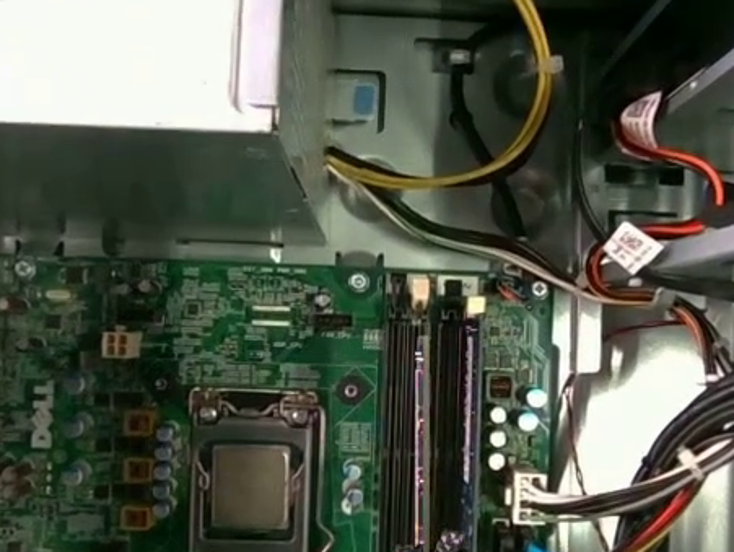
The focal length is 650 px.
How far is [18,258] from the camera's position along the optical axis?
261 mm

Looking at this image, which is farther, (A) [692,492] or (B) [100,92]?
(A) [692,492]

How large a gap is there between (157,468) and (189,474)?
0.49 inches

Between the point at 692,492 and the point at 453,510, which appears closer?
the point at 692,492

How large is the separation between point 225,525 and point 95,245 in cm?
12.4

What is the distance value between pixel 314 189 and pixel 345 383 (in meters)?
0.086

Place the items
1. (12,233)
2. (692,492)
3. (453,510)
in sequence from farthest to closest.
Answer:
(12,233), (453,510), (692,492)

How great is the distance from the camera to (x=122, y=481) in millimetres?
251

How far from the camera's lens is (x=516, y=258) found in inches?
9.99

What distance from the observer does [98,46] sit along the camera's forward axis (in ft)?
0.397

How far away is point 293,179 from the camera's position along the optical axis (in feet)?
0.514

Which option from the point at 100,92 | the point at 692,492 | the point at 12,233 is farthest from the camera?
the point at 12,233

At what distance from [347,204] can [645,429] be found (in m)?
0.159

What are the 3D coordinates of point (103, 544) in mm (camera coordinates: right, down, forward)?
(-104, 105, 248)

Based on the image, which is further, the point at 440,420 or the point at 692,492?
the point at 440,420

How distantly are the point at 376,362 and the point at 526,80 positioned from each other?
135mm

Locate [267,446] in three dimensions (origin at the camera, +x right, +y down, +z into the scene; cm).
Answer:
(-3.8, 6.6, 24.8)

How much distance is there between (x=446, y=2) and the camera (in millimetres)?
268

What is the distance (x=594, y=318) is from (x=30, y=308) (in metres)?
0.228

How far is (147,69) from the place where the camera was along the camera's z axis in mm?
121

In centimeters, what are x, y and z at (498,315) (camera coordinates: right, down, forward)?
(5.3, 1.6, 25.8)

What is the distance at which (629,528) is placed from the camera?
0.678 ft

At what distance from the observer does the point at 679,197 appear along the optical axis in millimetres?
267
